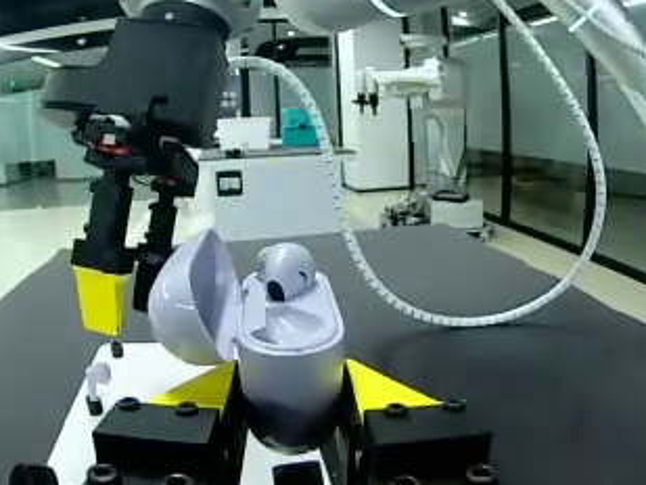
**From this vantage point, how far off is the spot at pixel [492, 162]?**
About 3.58 m

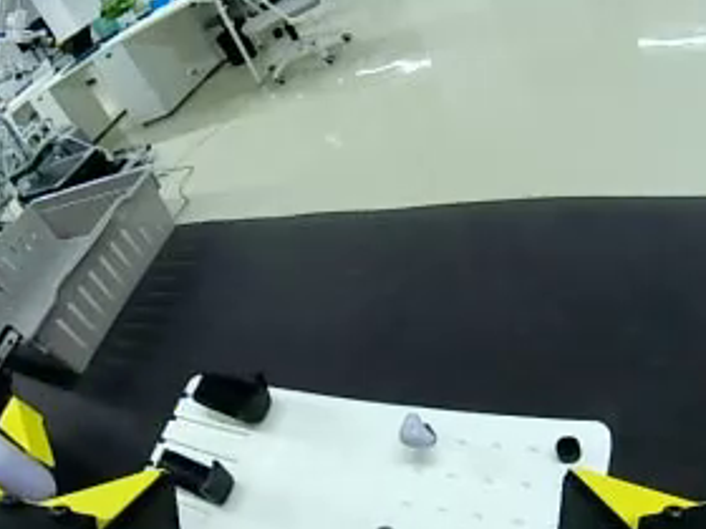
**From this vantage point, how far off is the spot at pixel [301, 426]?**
About 0.32 m

